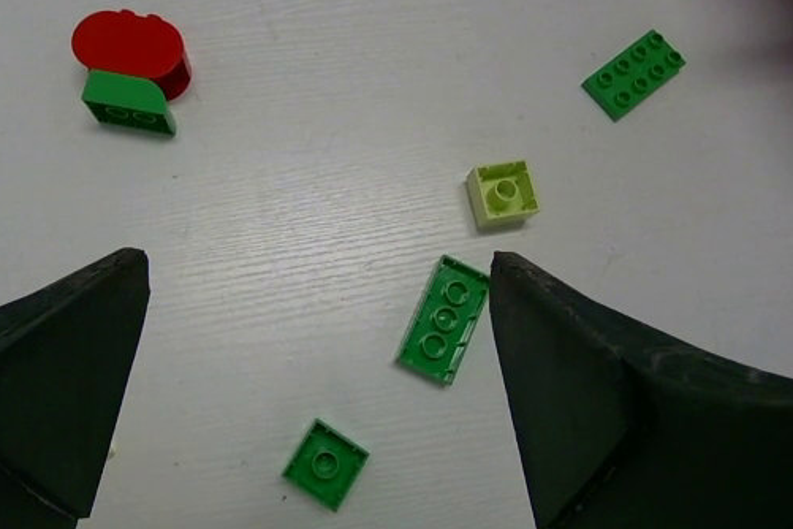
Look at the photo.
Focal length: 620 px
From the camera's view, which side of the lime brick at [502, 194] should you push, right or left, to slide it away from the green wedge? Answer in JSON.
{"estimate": "left"}
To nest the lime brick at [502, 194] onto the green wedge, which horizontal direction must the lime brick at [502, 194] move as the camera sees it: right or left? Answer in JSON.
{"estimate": "left"}
